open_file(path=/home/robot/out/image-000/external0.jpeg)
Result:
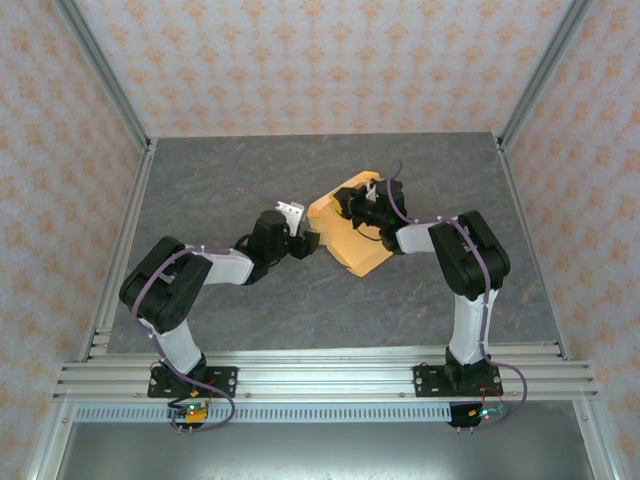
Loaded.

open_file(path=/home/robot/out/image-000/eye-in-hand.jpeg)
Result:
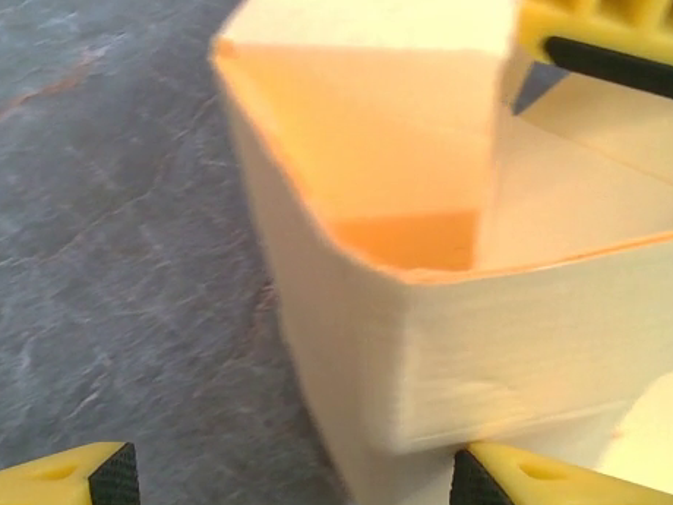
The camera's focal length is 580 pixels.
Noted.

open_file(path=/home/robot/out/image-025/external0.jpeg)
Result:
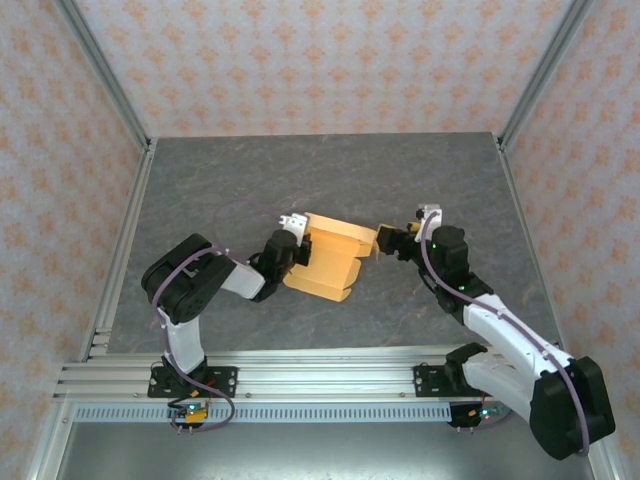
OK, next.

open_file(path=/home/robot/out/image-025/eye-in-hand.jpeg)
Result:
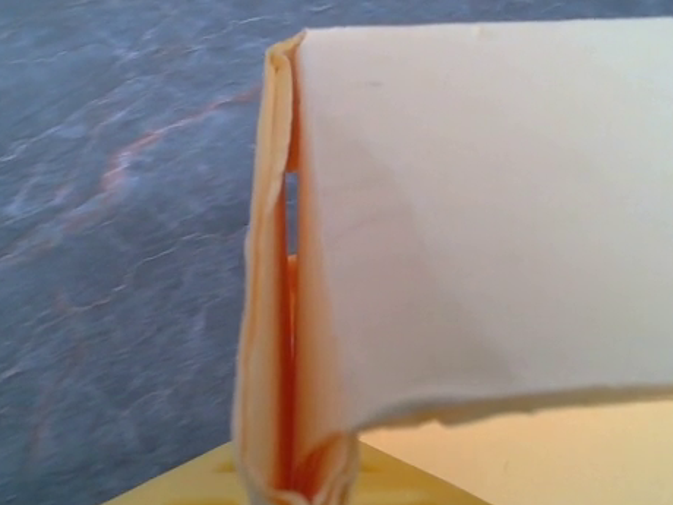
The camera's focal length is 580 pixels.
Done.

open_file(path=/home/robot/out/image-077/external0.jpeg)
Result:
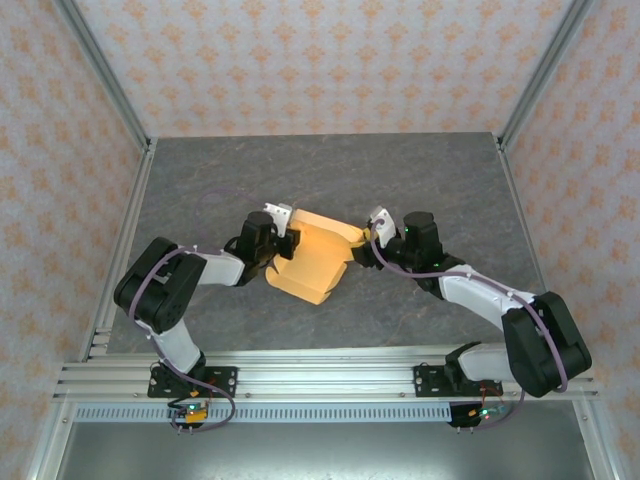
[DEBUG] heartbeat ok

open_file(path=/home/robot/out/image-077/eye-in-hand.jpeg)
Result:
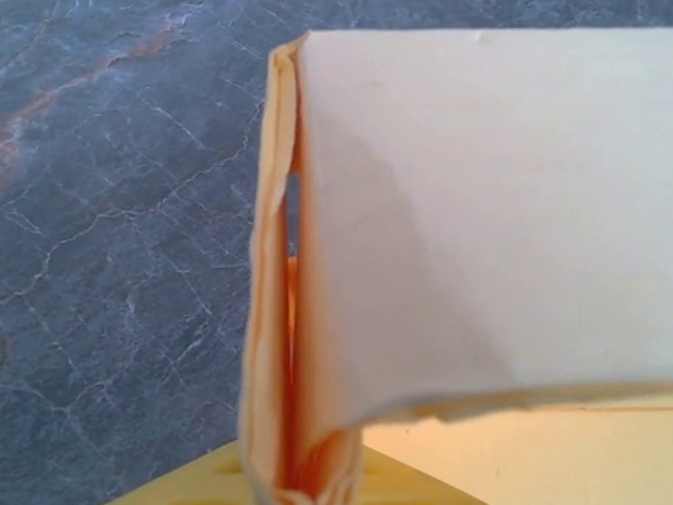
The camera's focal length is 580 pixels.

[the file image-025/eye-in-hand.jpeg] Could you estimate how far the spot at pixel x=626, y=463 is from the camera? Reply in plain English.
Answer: The spot at pixel x=626, y=463 sits 9.5 cm from the camera.
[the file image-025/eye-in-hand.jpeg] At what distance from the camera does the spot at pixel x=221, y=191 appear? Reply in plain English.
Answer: The depth of the spot at pixel x=221, y=191 is 18.0 cm.
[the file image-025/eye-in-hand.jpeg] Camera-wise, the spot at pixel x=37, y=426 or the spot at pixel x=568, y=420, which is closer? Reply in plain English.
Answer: Of the spot at pixel x=37, y=426 and the spot at pixel x=568, y=420, the one in front from the camera's view is the spot at pixel x=568, y=420.
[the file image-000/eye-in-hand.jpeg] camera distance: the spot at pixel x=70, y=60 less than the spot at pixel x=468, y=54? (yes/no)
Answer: no
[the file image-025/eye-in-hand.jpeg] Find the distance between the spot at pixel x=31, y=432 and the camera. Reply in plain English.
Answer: Along the camera's viewing axis, the spot at pixel x=31, y=432 is 12.7 cm out.
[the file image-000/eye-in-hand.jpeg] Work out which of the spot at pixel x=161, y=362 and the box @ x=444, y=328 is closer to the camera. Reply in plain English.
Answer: Weighing the spot at pixel x=161, y=362 against the box @ x=444, y=328 for camera distance, the nearer is the box @ x=444, y=328.
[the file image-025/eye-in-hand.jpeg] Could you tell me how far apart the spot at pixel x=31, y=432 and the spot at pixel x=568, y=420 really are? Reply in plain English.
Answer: Measured point to point, the spot at pixel x=31, y=432 and the spot at pixel x=568, y=420 are 11.4 cm apart.
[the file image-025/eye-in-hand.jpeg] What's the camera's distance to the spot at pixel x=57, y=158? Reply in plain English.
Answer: Relative to the camera, the spot at pixel x=57, y=158 sits at a depth of 18.1 cm.
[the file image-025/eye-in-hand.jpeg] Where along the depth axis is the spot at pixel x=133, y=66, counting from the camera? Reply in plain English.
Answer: Along the camera's viewing axis, the spot at pixel x=133, y=66 is 21.5 cm out.
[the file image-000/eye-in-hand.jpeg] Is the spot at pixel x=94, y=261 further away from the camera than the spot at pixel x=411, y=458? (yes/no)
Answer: yes
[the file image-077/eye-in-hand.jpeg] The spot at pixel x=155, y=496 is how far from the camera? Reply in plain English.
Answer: The camera sees the spot at pixel x=155, y=496 at a depth of 6.9 cm.
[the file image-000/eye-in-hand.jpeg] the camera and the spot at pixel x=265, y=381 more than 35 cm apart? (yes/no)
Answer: no
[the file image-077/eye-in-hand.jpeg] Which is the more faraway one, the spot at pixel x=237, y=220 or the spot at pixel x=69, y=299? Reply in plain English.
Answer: Comparing the spot at pixel x=237, y=220 with the spot at pixel x=69, y=299, the object at greater depth is the spot at pixel x=237, y=220.
